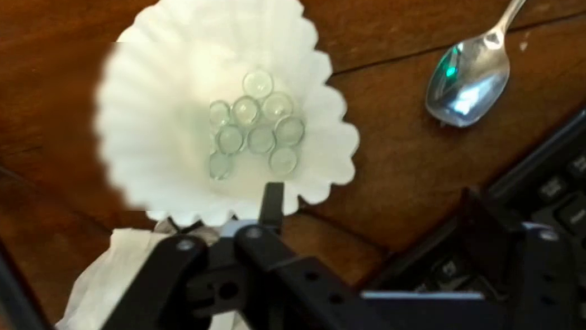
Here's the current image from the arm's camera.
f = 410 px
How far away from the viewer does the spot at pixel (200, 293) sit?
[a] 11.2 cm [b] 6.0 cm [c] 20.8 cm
a
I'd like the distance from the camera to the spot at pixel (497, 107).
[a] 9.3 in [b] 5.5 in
a
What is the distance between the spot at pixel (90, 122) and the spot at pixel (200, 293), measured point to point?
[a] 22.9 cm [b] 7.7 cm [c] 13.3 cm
a
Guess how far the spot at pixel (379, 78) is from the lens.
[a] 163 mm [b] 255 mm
b
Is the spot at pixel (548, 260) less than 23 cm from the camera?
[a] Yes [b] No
a
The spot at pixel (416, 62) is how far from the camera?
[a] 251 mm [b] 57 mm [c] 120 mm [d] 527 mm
a
